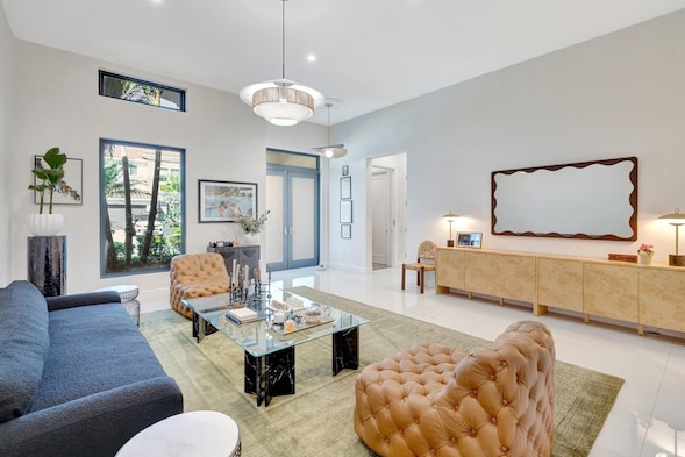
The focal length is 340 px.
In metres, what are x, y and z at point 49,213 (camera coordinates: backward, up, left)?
(-4.42, 0.20, 3.73)

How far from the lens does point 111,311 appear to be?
10.3 ft

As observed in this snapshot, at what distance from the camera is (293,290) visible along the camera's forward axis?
6085 millimetres

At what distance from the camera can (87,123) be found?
503 cm

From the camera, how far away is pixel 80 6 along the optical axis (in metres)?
3.78

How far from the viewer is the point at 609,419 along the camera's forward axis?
2.27m

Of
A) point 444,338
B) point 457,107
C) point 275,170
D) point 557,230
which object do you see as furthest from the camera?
point 275,170

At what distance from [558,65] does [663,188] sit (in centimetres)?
207

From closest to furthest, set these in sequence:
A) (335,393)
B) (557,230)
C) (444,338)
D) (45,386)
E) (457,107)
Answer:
1. (45,386)
2. (335,393)
3. (444,338)
4. (557,230)
5. (457,107)

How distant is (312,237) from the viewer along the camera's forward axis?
8.77 meters

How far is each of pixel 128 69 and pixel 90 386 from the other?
5213 mm

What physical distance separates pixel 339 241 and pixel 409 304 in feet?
12.0

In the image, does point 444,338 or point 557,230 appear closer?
point 444,338

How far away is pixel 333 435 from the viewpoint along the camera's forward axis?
7.01 feet

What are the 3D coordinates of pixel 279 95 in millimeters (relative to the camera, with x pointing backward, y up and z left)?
(-3187, 1253, 588)

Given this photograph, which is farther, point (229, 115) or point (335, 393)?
point (229, 115)

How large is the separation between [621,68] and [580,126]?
2.48 feet

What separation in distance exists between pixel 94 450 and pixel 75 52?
18.4ft

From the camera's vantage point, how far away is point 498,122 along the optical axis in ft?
17.2

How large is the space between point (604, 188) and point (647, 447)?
3229mm

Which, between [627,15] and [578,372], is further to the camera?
[627,15]

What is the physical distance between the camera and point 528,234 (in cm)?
493

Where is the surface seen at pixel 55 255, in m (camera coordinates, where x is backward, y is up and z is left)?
(-4.01, -0.31, 3.31)
